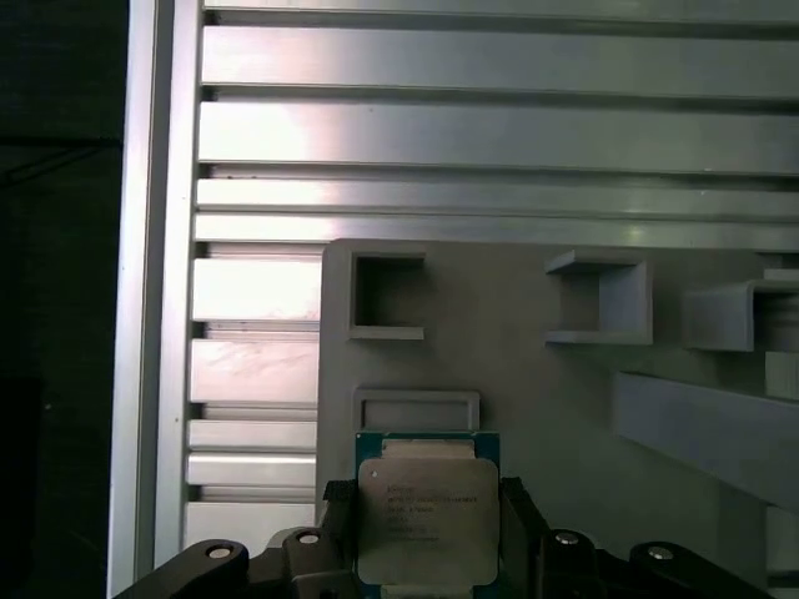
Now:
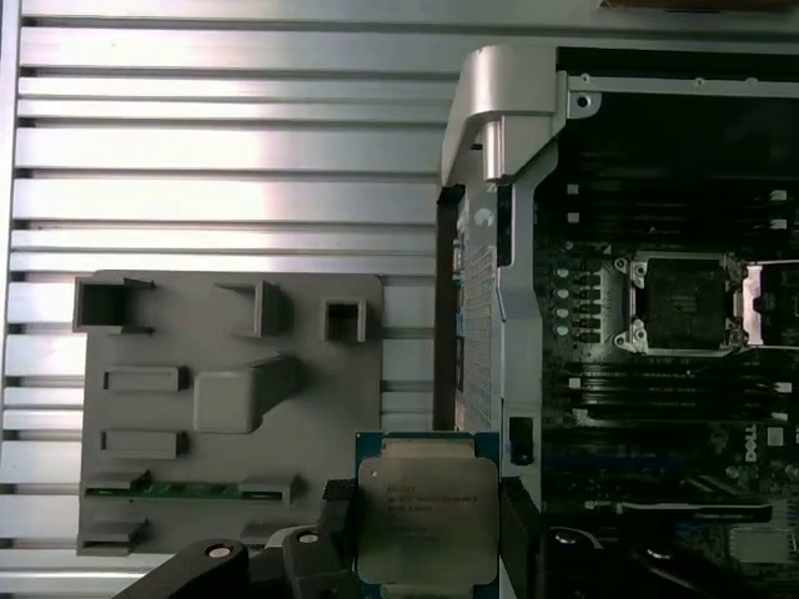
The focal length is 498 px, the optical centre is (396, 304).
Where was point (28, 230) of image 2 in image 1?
[216, 180]
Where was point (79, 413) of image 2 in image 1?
[309, 460]
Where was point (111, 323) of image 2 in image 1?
[372, 323]
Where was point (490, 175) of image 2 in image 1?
out of view
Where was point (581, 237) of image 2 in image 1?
out of view
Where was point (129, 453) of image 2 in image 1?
hidden
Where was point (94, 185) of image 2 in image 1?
[323, 111]
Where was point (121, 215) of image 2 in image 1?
[366, 156]
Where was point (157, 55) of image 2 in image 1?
out of view
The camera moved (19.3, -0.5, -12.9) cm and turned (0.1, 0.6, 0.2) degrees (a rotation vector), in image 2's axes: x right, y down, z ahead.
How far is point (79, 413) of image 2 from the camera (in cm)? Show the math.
Match in image 1: (309, 460)
Lens distortion: small
Without the rotation = (309, 460) rotated by (-0.1, -0.6, -0.2) degrees = (304, 462)
Shift in x = 304 - 79 = 225 px
Pixels from centre = 304 - 396 = -92 px
Depth = (focal length * move right - pixels from centre * move ahead) / shift = (498 * 19.3 - (-92) * (-12.9)) / 225 = (9611.4 - 1186.8) / 225 = 8424.6 / 225 = 37.4 cm
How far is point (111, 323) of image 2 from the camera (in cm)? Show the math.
Match in image 1: (372, 323)
Lens distortion: small
Without the rotation = (372, 323) rotated by (-0.1, -0.6, -0.2) degrees = (367, 324)
Shift in x = 367 - 111 = 256 px
Pixels from centre = 367 - 396 = -29 px
Depth = (focal length * move right - pixels from centre * move ahead) / shift = (498 * 19.3 - (-29) * (-12.9)) / 256 = (9611.4 - 374.1) / 256 = 9237.3 / 256 = 36.1 cm
